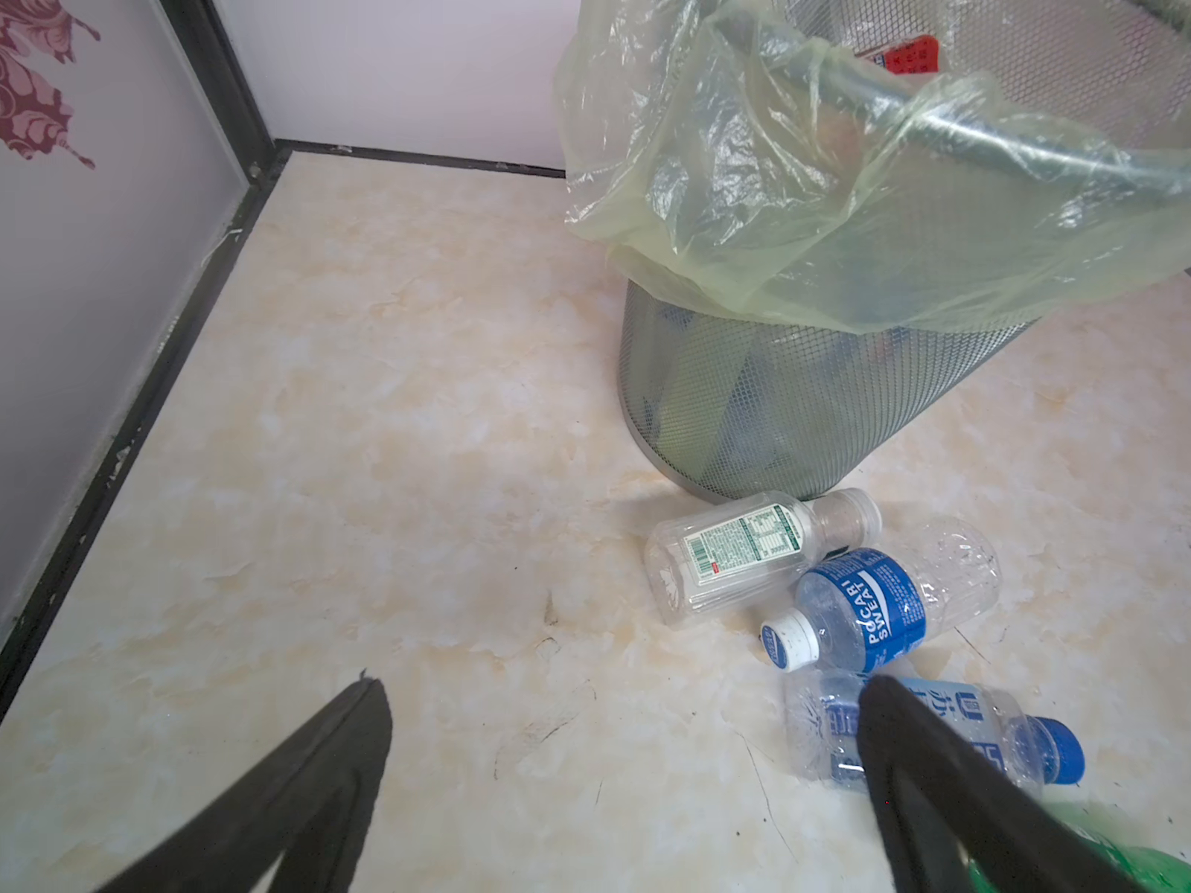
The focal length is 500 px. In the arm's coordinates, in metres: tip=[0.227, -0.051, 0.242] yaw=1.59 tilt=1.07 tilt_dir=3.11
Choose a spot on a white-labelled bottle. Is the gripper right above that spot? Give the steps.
White-labelled bottle: pixel (731, 554)
Spot straight below the gripper: (575, 766)
Error right in the picture: about 0.089 m
Error up in the picture: about 0.100 m
Picture right, in the arm's axes = (cos(yaw), sin(yaw)) = (cos(1.59), sin(1.59)) = (-0.019, 1.000)
Picture up, in the arm's axes = (-sin(yaw), cos(yaw)) = (-1.000, -0.019)
Move = error right * picture right + error up * picture up = 0.089 * (-0.019, 1.000) + 0.100 * (-1.000, -0.019) = (-0.102, 0.087) m
New position = tip + move = (0.227, -0.051) + (-0.102, 0.087) = (0.125, 0.036) m
Distance to move = sqrt((-0.102)^2 + 0.087^2) = 0.134 m
Lined up (within 0.02 m)? 0.134 >= 0.02, so no
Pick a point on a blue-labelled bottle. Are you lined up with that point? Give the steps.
Blue-labelled bottle: pixel (870, 609)
Spot straight below the gripper: (575, 766)
Error right in the picture: about 0.167 m
Error up in the picture: about 0.071 m
Picture right, in the arm's axes = (cos(yaw), sin(yaw)) = (cos(1.59), sin(1.59)) = (-0.019, 1.000)
Picture up, in the arm's axes = (-sin(yaw), cos(yaw)) = (-1.000, -0.019)
Move = error right * picture right + error up * picture up = 0.167 * (-0.019, 1.000) + 0.071 * (-1.000, -0.019) = (-0.074, 0.166) m
New position = tip + move = (0.227, -0.051) + (-0.074, 0.166) = (0.153, 0.115) m
Distance to move = sqrt((-0.074)^2 + 0.166^2) = 0.182 m
Lined up (within 0.02 m)? 0.182 >= 0.02, so no
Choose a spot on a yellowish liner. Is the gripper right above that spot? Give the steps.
Yellowish liner: pixel (862, 231)
Spot straight below the gripper: (575, 766)
Error right in the picture: about 0.078 m
Error up in the picture: about 0.128 m
Picture right, in the arm's axes = (cos(yaw), sin(yaw)) = (cos(1.59), sin(1.59)) = (-0.019, 1.000)
Picture up, in the arm's axes = (-sin(yaw), cos(yaw)) = (-1.000, -0.019)
Move = error right * picture right + error up * picture up = 0.078 * (-0.019, 1.000) + 0.128 * (-1.000, -0.019) = (-0.129, 0.076) m
New position = tip + move = (0.227, -0.051) + (-0.129, 0.076) = (0.098, 0.025) m
Distance to move = sqrt((-0.129)^2 + 0.076^2) = 0.150 m
Lined up (within 0.02 m)? 0.150 >= 0.02, so no
